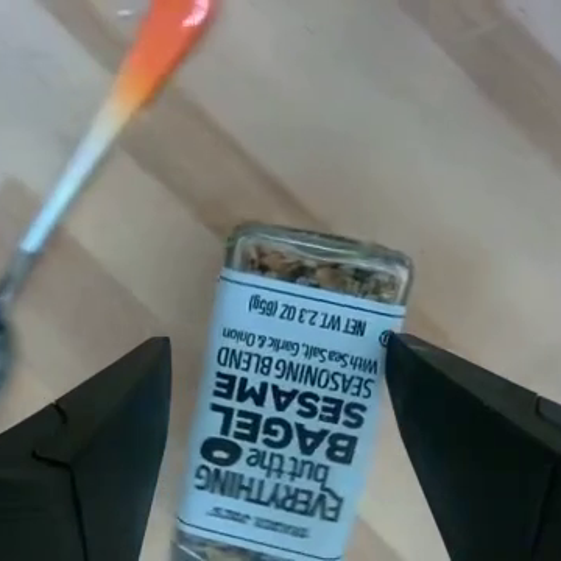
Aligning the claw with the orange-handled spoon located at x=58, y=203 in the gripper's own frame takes 0.067 meters to the left and 0.022 meters up.
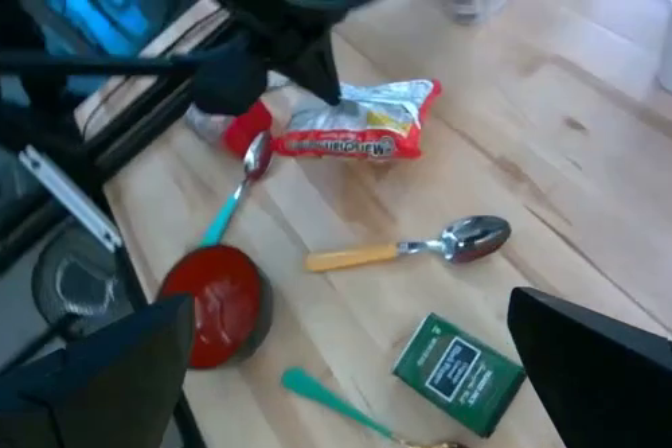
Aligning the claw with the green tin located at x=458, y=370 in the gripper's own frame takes 0.090 meters to the right and 0.147 meters down.
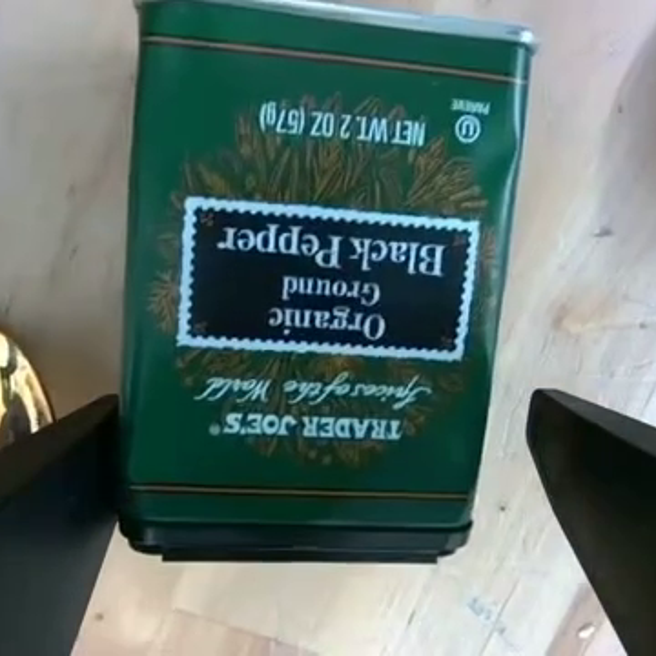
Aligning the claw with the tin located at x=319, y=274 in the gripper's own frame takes 0.006 meters to the left and 0.032 meters up.
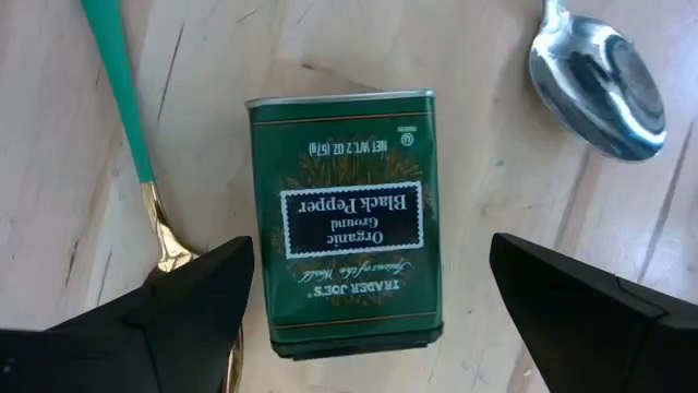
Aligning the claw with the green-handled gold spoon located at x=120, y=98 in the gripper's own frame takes 0.092 meters to the left and 0.044 meters up.
